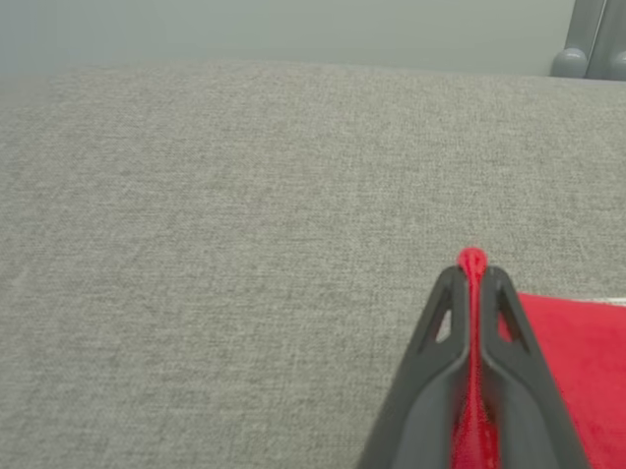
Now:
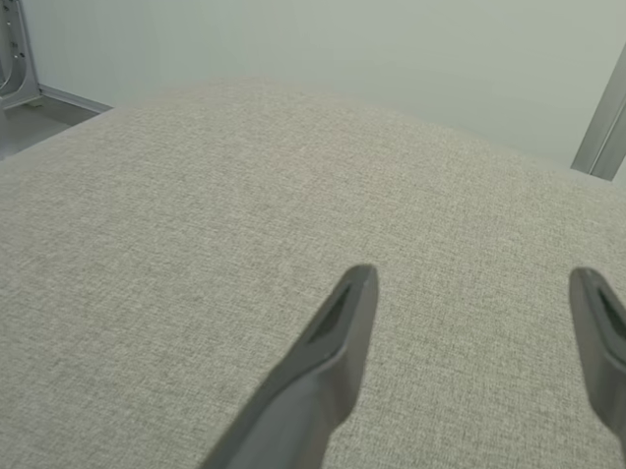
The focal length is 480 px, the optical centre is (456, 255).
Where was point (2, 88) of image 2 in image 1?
out of view
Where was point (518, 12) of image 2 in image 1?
out of view
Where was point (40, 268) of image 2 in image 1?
out of view
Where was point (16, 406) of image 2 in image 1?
out of view
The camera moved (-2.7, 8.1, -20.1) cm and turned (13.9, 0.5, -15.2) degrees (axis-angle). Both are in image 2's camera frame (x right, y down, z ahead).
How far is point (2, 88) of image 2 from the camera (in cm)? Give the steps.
Match in image 1: out of view, so can't triangulate
Estimated depth ≈ 82.9 cm
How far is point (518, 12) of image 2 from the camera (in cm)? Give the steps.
Match in image 1: out of view, so can't triangulate
Estimated depth ≈ 66.2 cm
